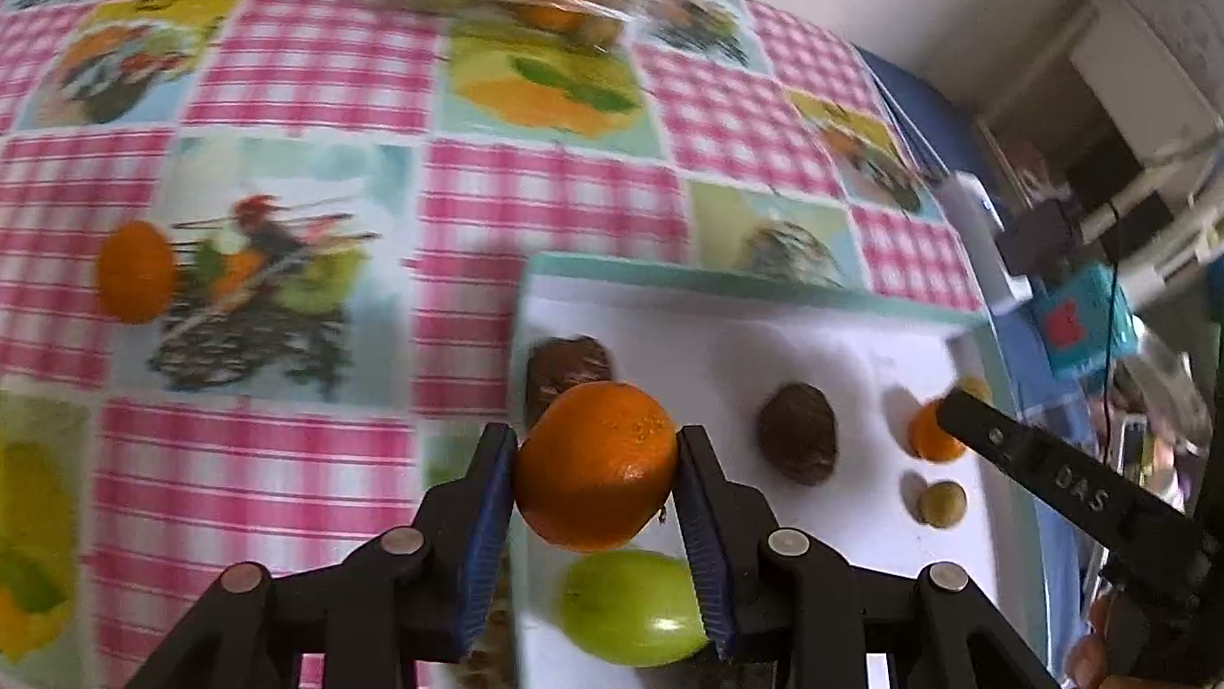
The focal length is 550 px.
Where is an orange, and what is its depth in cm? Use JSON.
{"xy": [597, 467], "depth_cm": 10.0}
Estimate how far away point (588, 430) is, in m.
0.10
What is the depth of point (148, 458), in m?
0.14
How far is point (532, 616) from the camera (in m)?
0.16
